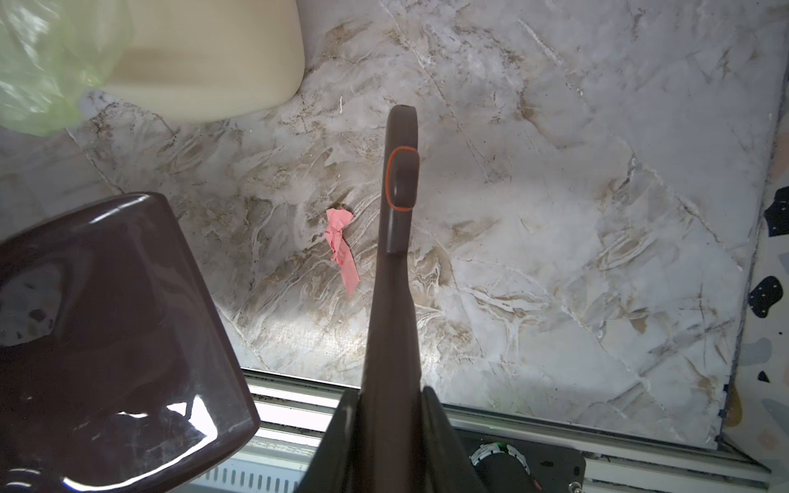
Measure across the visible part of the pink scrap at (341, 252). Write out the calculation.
Actual size ~ 8.3 cm
Edge pixels: (337, 209), (344, 284)
Size in the image = sqrt((344 - 337)**2 + (284 - 209)**2) = 75 px
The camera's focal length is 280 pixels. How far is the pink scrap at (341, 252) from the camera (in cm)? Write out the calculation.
Depth = focal length * actual size / size in the image = 280 * 8.3 / 75 = 31.0 cm
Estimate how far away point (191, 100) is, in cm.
26.0
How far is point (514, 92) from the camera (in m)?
0.317
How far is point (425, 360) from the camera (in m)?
0.328
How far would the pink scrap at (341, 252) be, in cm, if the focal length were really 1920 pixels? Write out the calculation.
Depth = focal length * actual size / size in the image = 1920 * 8.3 / 75 = 212.5 cm
